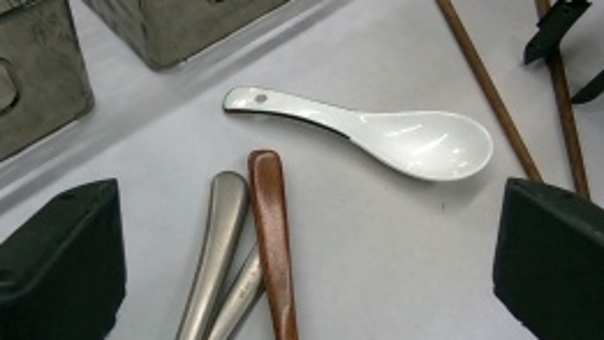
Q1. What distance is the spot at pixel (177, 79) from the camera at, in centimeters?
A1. About 27.0 centimeters.

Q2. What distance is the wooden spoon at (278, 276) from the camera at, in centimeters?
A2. About 21.2 centimeters.

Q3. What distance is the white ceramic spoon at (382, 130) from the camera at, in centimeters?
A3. About 25.8 centimeters.

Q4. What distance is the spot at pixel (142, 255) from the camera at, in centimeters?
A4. About 21.7 centimeters.

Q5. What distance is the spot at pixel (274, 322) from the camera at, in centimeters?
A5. About 20.2 centimeters.

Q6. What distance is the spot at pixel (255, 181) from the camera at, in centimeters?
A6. About 23.2 centimeters.

